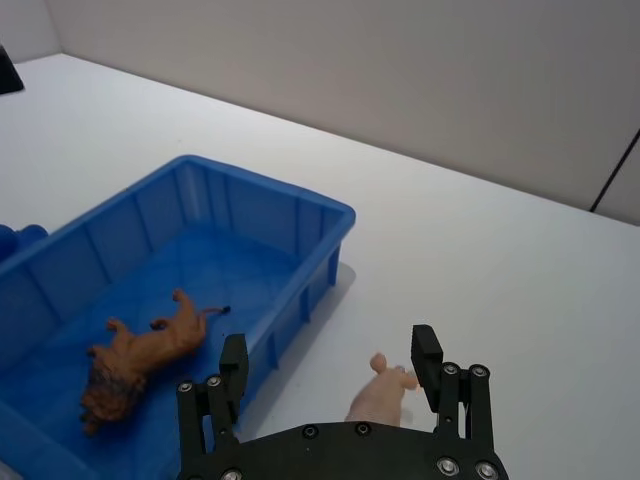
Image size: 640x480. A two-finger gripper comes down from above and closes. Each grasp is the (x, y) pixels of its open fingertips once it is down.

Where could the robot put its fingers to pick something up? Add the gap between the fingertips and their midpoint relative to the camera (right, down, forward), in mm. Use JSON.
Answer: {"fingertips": [[100, 334], [179, 390]], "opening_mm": 79, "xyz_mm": [-123, 83, 267]}

